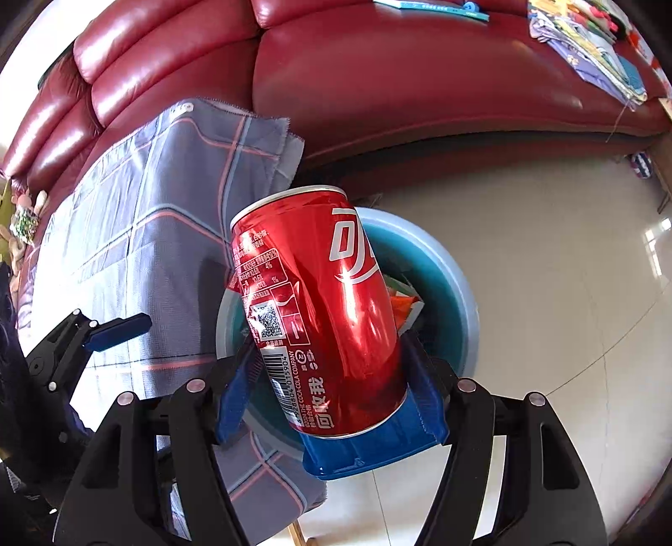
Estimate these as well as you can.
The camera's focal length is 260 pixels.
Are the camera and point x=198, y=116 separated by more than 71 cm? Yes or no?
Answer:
no
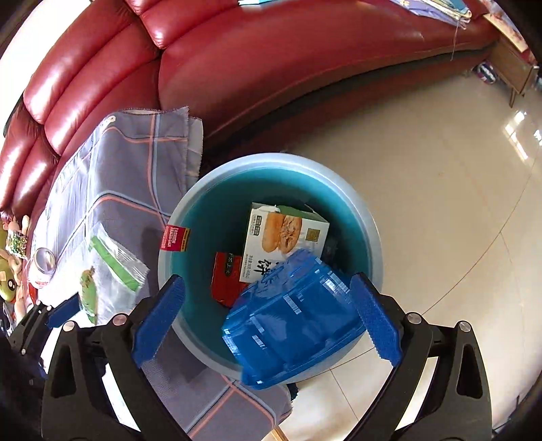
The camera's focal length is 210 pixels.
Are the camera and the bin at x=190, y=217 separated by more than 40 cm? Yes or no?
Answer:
no
